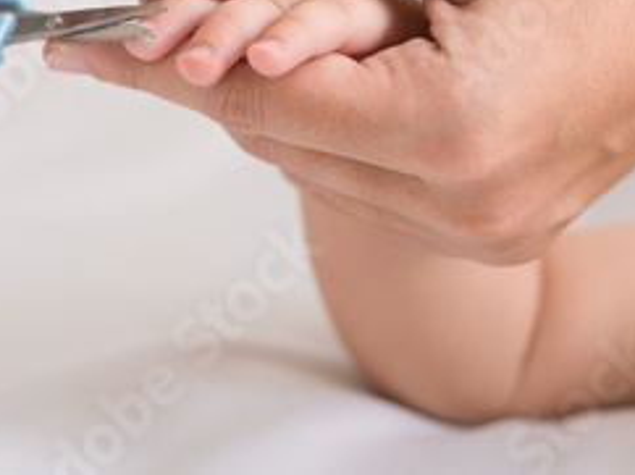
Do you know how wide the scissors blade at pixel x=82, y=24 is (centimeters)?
0.5 centimetres.
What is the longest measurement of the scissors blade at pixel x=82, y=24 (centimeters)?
2.9 centimetres.
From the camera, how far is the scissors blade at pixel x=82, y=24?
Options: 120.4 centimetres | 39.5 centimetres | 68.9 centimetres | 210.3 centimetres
39.5 centimetres
